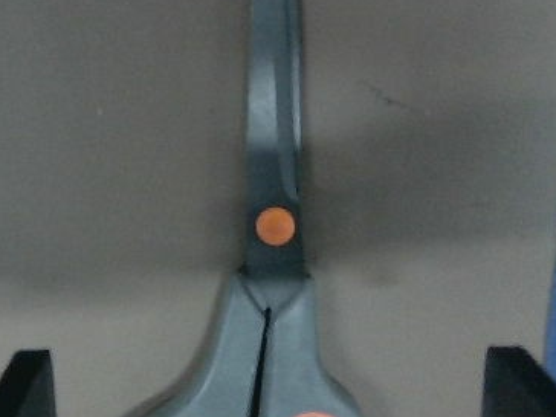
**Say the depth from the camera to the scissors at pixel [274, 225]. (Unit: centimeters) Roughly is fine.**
19 cm

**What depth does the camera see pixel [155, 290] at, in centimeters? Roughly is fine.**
20 cm

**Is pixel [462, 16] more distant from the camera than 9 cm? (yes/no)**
yes

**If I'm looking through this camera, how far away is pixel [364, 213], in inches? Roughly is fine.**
8 in

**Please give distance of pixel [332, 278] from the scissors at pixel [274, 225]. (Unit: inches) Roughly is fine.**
1 in

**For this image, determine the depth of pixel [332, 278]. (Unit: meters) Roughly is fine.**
0.20 m

